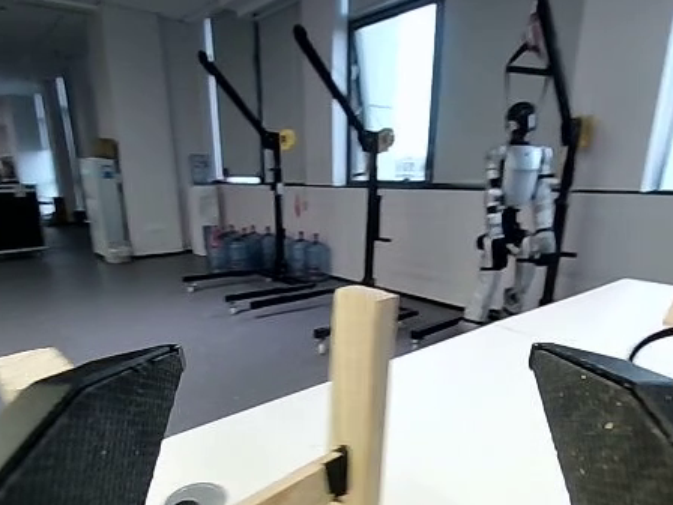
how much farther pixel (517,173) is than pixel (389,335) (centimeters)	186.3
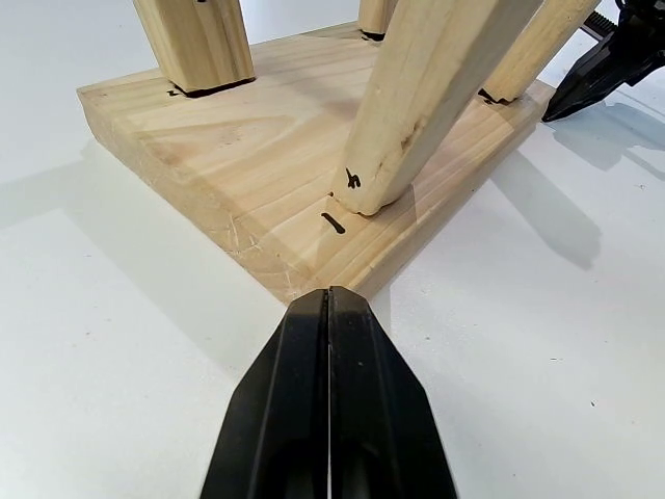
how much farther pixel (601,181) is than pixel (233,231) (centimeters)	9.6
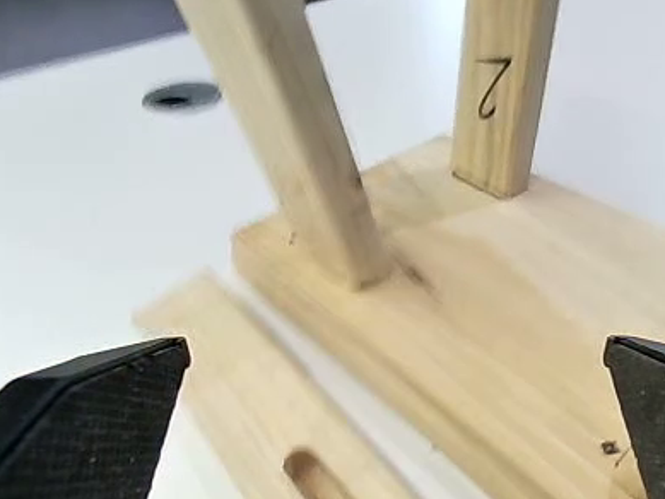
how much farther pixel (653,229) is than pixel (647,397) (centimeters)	13.1
